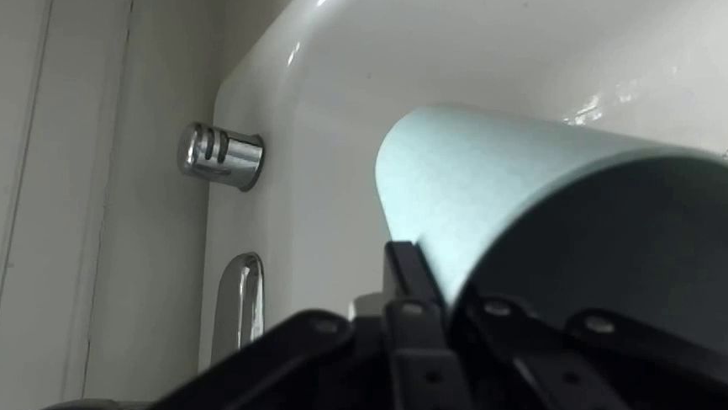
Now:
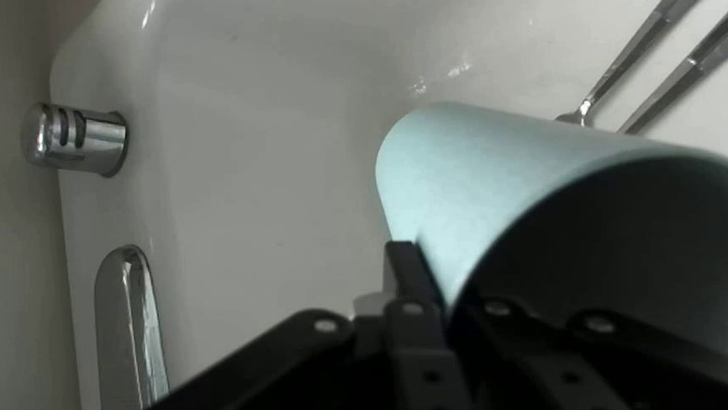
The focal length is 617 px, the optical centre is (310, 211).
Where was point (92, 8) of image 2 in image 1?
[254, 45]
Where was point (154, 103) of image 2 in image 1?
[288, 129]
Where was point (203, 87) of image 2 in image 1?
[335, 118]
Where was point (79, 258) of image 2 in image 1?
[213, 260]
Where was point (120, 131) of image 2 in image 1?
[257, 152]
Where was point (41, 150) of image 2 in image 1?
[190, 162]
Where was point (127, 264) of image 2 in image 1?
[246, 269]
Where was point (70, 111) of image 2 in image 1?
[217, 131]
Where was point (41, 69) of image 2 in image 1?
[210, 96]
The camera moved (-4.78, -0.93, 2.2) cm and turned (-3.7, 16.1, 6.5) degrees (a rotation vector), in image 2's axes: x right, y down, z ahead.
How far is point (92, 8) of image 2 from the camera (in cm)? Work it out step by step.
In image 1: (254, 45)
Lens distortion: small
Without the rotation = (254, 45) rotated by (3.7, -16.1, -6.5) degrees = (43, 6)
Parallax in x = 43 - 92 = -49 px
Pixels from centre = 43 - 310 = -267 px
Depth = (focal length * move right - pixels from centre * move ahead) / parallax = (617 * (-4.78) - (-267) * 2.2) / (-49) = (-2949.26 - (-587.4)) / (-49) = -2361.86 / (-49) = 48.2 cm
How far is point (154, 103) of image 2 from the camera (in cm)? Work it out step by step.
In image 1: (288, 129)
Lens distortion: small
Without the rotation = (288, 129) rotated by (3.7, -16.1, -6.5) degrees = (94, 96)
Parallax in x = 94 - 154 = -60 px
Pixels from centre = 94 - 310 = -216 px
Depth = (focal length * move right - pixels from centre * move ahead) / parallax = (617 * (-4.78) - (-216) * 2.2) / (-60) = (-2949.26 - (-475.2)) / (-60) = -2474.06 / (-60) = 41.2 cm
